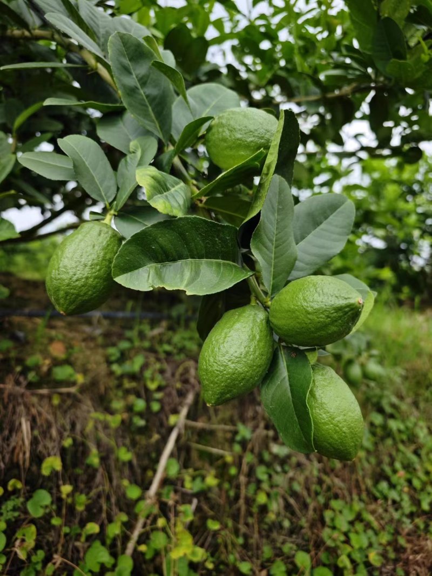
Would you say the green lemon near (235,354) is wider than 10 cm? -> Nope
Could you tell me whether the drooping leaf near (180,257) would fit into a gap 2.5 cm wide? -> Nope
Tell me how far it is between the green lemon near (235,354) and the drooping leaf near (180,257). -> 9.0 cm
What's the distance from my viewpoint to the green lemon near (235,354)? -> 39.9 cm
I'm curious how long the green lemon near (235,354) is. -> 8.5 cm
